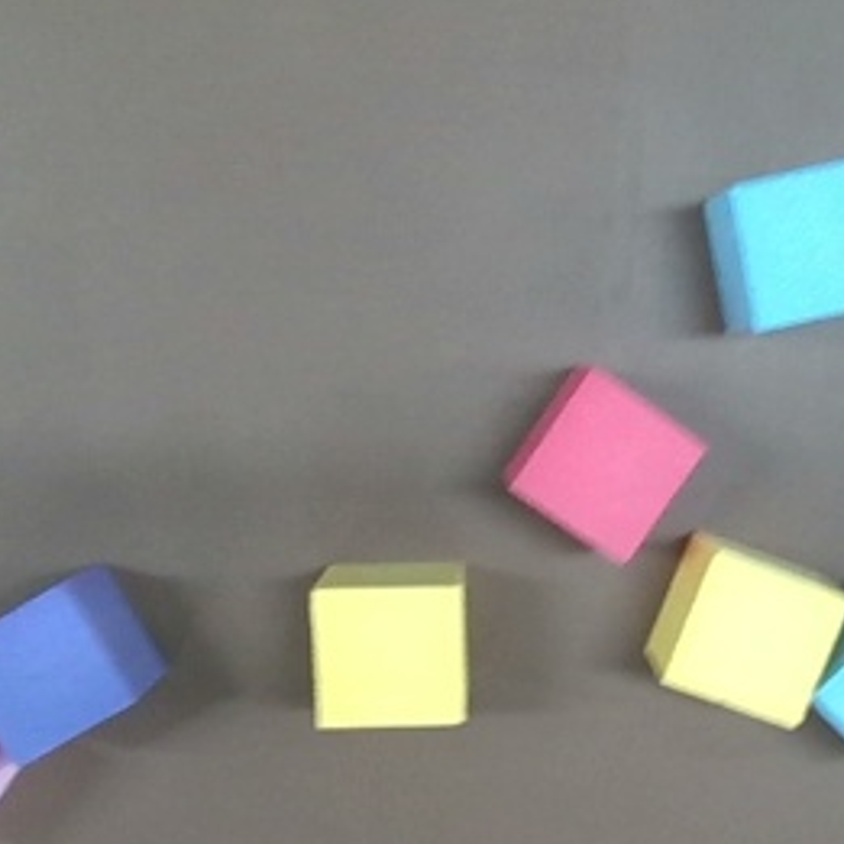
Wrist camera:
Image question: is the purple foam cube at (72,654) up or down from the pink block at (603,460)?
down
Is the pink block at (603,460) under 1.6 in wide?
nope
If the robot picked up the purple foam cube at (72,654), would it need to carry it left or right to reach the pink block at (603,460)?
right
